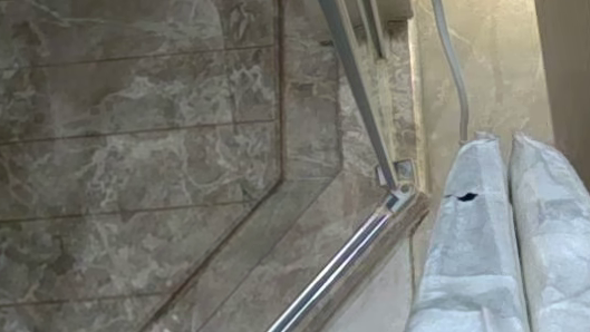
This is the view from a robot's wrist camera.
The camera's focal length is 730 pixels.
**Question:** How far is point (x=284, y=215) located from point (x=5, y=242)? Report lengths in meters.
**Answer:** 0.247

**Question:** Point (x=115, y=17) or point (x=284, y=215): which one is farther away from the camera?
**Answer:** point (x=115, y=17)

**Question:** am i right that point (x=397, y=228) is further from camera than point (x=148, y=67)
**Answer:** no

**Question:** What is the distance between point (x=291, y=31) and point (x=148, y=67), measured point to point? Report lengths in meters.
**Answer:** 0.139

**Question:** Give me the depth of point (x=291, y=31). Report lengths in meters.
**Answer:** 0.715

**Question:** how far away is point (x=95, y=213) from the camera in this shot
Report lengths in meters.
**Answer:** 0.688

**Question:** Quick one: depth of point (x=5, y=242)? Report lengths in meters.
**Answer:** 0.694

